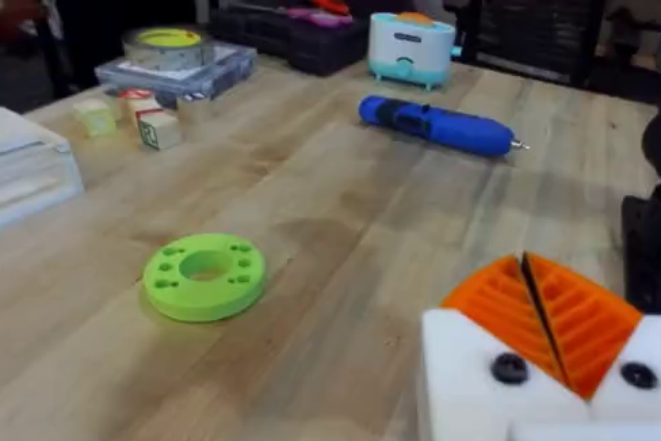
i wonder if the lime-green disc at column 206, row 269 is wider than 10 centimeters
no
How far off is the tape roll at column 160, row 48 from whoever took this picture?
Looks like 63.9 centimeters.
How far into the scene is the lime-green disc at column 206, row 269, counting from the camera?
40.2 centimeters or so.
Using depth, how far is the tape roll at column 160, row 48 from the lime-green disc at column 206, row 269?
Estimated: 39.5 centimeters.
